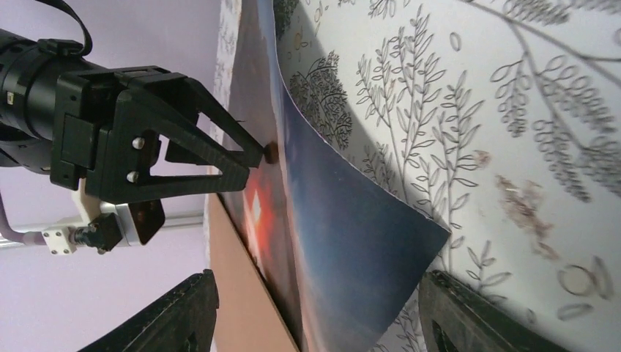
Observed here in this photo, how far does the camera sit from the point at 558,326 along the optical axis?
0.216 feet

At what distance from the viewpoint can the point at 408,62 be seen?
102 mm

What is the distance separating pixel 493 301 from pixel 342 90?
9.7 centimetres

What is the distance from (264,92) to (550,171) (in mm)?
201

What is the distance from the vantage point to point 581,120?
60 millimetres

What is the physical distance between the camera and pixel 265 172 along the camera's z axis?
0.247 meters

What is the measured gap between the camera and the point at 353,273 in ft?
0.415

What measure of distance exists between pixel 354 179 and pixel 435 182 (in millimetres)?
36

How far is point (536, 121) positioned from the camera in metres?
0.068

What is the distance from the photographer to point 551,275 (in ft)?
0.219

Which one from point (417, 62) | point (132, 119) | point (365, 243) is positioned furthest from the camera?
point (132, 119)

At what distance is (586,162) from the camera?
0.197 ft

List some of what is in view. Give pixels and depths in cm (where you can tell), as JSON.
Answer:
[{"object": "board", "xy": [234, 286]}, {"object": "floral counter", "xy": [512, 110], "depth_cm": 7.2}]

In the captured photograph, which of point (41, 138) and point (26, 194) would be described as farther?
point (26, 194)

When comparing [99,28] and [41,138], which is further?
[99,28]

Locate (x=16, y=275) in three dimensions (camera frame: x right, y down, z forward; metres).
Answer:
(-0.545, 0.185, 0.580)

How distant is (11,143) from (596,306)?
0.326m

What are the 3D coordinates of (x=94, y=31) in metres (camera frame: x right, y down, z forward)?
(-0.285, -0.187, 0.410)
